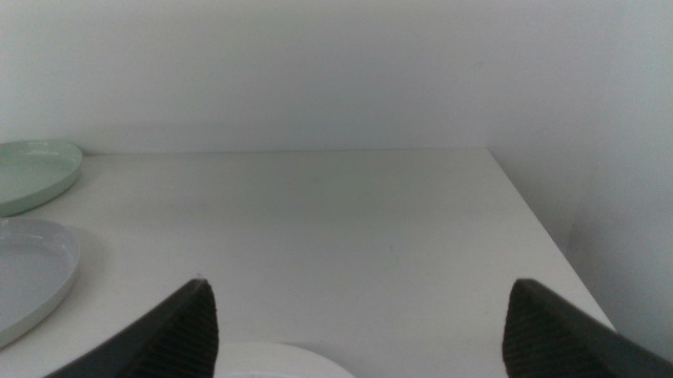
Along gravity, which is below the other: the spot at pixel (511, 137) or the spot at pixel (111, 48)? The spot at pixel (511, 137)
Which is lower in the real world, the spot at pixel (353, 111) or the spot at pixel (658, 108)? The spot at pixel (353, 111)
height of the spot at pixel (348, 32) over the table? 156 mm
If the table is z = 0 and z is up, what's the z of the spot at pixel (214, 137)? 24 mm
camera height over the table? 249 mm
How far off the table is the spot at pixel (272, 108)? 63 mm
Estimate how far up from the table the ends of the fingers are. 166 mm
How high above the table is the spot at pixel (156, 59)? 128 mm
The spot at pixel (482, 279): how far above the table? 0 mm
